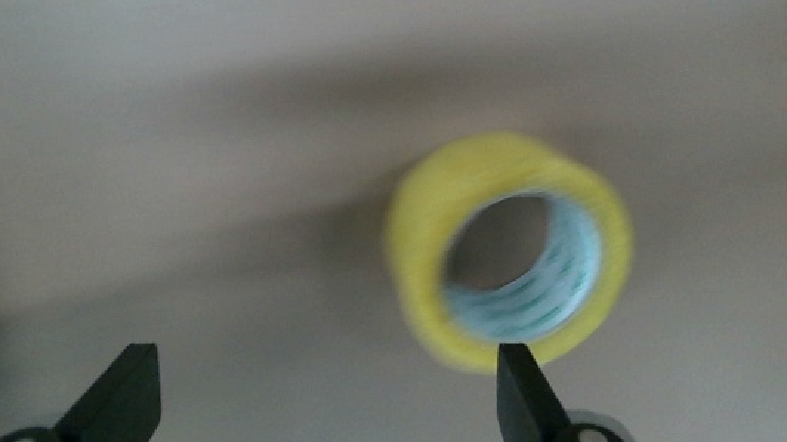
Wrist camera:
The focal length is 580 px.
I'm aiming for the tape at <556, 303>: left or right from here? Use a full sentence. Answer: Compared with the jaws, the tape at <556, 303> is off to the right.
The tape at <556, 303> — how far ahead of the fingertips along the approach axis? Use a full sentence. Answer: Moving straight along its axis, the tool tip reaches the level of the tape at <556, 303> after 0.117 m.
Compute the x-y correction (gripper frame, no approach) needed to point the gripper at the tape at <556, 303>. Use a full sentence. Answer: Aligning the claw with the tape at <556, 303> in the end effector's frame takes 0.105 m right and 0.030 m down.
